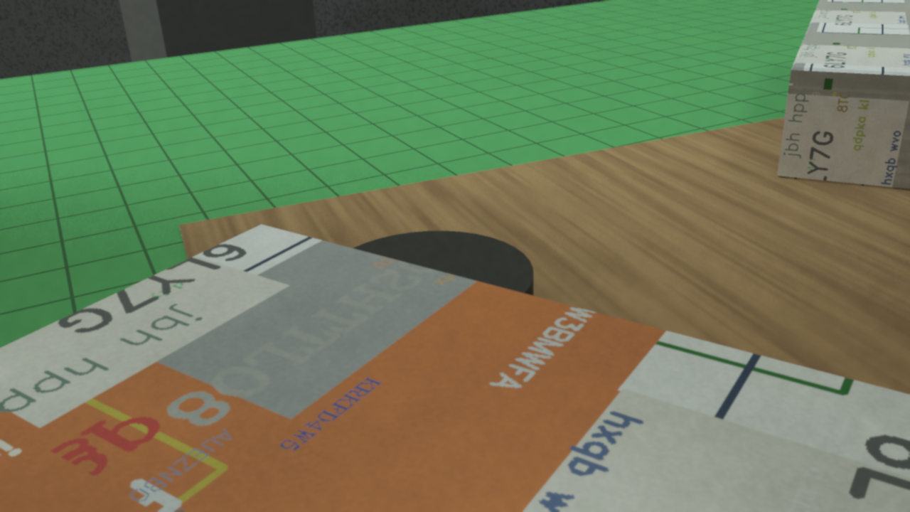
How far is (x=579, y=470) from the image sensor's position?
0.095m

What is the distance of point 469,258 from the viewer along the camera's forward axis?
199 millimetres

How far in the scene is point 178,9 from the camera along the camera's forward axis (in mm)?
1310

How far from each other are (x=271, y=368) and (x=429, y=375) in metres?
0.023

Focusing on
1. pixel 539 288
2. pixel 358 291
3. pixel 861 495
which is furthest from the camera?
pixel 539 288

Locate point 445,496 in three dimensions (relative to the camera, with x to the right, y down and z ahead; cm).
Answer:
(-0.1, 2.7, 9.2)

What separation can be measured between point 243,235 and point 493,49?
362 mm

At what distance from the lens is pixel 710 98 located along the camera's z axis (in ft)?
1.221

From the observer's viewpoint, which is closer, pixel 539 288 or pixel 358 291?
pixel 358 291

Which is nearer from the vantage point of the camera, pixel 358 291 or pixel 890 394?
pixel 890 394

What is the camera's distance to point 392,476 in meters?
0.095

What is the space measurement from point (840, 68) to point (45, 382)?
238 mm

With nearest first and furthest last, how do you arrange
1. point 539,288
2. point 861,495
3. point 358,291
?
point 861,495 < point 358,291 < point 539,288

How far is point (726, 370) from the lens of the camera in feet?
0.367

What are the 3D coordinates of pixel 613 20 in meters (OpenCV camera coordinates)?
(0.111, -0.165, 0.571)

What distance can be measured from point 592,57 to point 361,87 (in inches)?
5.31

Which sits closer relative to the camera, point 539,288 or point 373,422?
point 373,422

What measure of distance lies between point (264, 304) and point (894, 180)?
0.214 metres

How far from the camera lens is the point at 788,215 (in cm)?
24.5

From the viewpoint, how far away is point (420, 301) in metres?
0.134

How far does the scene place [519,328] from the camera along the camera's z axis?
0.124 metres

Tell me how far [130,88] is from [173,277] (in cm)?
33.6

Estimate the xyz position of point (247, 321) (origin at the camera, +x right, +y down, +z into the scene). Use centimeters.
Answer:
(-3.3, 1.0, 13.0)
